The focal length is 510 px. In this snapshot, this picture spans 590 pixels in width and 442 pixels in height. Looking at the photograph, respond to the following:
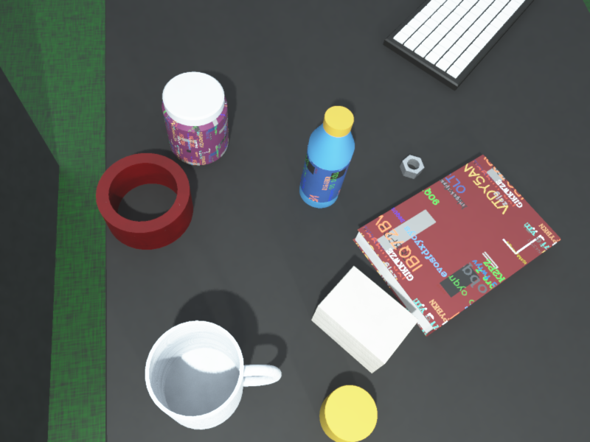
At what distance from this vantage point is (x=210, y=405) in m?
0.53

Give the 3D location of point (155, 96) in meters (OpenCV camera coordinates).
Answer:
(-0.189, -0.169, 0.698)

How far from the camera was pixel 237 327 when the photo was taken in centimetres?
57.1

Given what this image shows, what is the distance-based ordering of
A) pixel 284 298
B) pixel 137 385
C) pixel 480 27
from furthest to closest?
pixel 480 27 > pixel 284 298 > pixel 137 385

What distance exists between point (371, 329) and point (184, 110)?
1.031ft

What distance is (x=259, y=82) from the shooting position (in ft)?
2.38

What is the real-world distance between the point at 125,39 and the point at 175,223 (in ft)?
1.08

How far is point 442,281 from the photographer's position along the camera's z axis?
0.59 metres

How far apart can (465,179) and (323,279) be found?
225mm

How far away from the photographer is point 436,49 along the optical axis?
0.76 m

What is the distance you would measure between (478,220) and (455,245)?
1.90 inches

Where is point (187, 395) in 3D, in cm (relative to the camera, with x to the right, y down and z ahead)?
(-11.1, 18.1, 53.1)

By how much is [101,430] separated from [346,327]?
0.82 m

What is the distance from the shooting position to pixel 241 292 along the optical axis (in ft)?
1.93

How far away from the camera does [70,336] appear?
118.7 cm

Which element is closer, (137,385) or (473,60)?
(137,385)

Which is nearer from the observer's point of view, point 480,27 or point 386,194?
point 386,194

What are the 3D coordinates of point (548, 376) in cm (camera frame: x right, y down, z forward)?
(28.7, 17.6, 58.1)

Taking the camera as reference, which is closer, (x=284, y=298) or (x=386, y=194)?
(x=284, y=298)

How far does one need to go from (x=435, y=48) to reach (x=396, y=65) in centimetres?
6.4

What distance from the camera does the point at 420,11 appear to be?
79.7 centimetres

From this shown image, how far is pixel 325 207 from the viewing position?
64.8 centimetres

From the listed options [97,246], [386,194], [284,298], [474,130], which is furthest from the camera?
[97,246]
